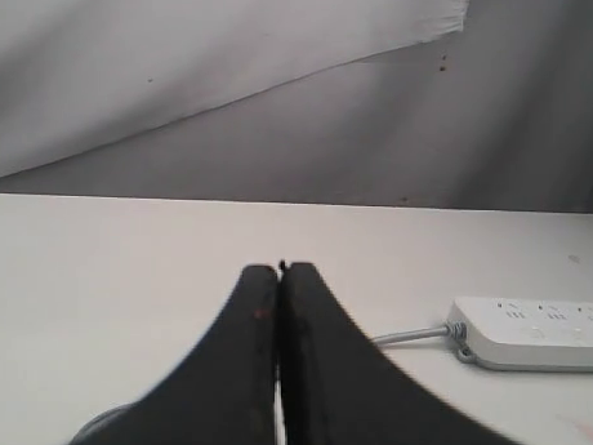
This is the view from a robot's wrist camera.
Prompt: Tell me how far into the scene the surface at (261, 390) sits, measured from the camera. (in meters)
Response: 0.075

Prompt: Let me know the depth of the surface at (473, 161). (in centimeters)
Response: 118.3

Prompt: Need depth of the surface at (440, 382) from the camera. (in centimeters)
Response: 50.4

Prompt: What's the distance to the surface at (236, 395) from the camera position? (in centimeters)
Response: 7.4

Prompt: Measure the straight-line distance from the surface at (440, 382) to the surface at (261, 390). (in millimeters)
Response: 455

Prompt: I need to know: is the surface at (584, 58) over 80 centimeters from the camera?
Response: yes

